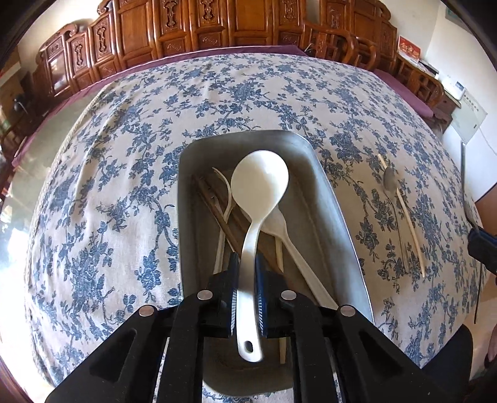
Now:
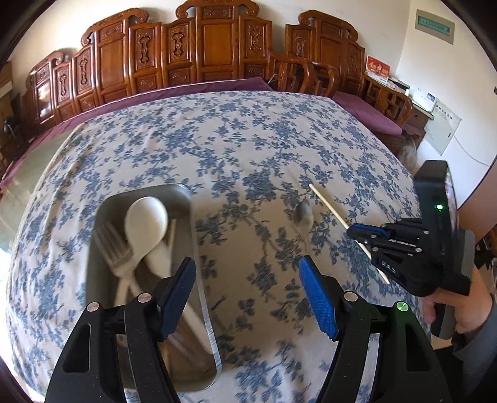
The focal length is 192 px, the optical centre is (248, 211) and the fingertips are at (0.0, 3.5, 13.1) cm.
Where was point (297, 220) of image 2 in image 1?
[386, 184]
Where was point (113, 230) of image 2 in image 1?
[202, 184]
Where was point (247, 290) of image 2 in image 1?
[357, 249]
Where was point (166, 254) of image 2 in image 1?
[278, 211]
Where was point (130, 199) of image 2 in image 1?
[224, 145]
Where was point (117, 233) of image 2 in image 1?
[206, 187]
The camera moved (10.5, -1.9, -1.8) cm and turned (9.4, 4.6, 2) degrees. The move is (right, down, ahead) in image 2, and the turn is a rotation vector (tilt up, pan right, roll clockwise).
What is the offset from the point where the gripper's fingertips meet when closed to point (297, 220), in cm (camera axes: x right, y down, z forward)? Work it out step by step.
In image 1: (386, 184)
Lens distortion: too large to triangulate
Depth by eye ≈ 25.3 cm
Right of the camera ≈ 6.7 cm
Down from the camera ≈ 1.3 cm
Offset = (right, down, depth) - fingertips = (6.7, 1.3, 25.3) - (0.0, 3.5, 13.1) = (6.7, -2.2, 12.2) cm
Between the fingers? no
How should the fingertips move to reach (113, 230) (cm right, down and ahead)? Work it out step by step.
In image 1: (202, 184)
Lens distortion: too large to triangulate
Depth by eye ≈ 19.8 cm
Right of the camera ≈ -17.1 cm
Down from the camera ≈ 2.5 cm
Offset = (right, down, depth) - fingertips = (-17.1, 2.5, 19.8) - (0.0, 3.5, 13.1) = (-17.1, -1.0, 6.7) cm
Between the fingers? no
